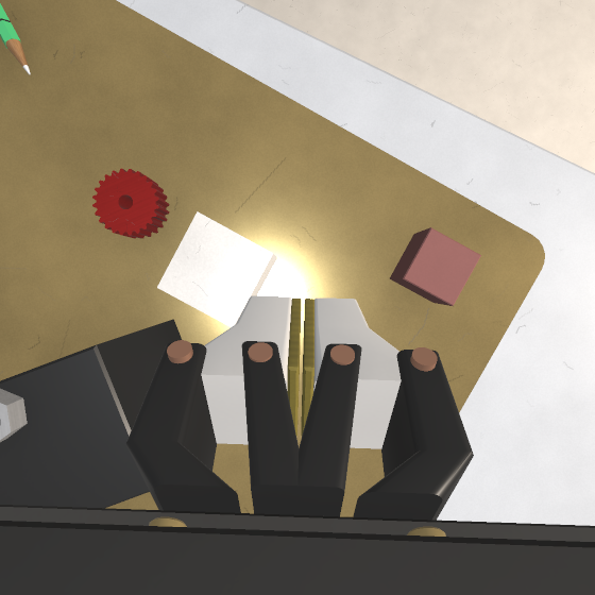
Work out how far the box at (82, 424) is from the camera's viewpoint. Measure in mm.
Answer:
The box at (82, 424) sits about 113 mm away.
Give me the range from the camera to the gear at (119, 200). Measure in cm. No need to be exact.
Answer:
The depth is 17 cm.
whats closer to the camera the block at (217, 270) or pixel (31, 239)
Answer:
That's the block at (217, 270).
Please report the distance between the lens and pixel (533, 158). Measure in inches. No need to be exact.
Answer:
Roughly 7 in.
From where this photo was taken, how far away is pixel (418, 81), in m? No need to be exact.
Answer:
Somewhere near 0.82 m.
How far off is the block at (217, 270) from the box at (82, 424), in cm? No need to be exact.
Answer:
7 cm
